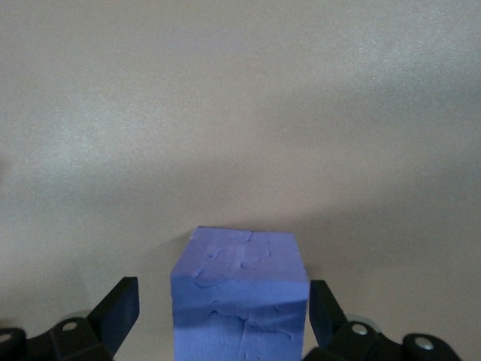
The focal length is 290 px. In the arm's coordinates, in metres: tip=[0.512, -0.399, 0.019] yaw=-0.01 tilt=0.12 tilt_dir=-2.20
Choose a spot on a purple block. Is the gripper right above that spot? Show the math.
Purple block: at (240, 289)
Spot straight below the gripper: (224, 293)
Error right in the image: about 0.013 m
Error up in the image: about 0.022 m
Image right, in the arm's axes = (cos(yaw), sin(yaw)) = (cos(-0.01), sin(-0.01)) = (1.000, -0.010)
Image up, in the arm's axes = (-sin(yaw), cos(yaw)) = (0.010, 1.000)
Move = error right * image right + error up * image up = 0.013 * (1.000, -0.010) + 0.022 * (0.010, 1.000) = (0.013, 0.022) m
Target = tip + move = (0.512, -0.399) + (0.013, 0.022) = (0.525, -0.377) m
Length of the move = sqrt(0.013^2 + 0.022^2) = 0.026 m
Lined up (within 0.02 m)? 0.026 >= 0.02, so no
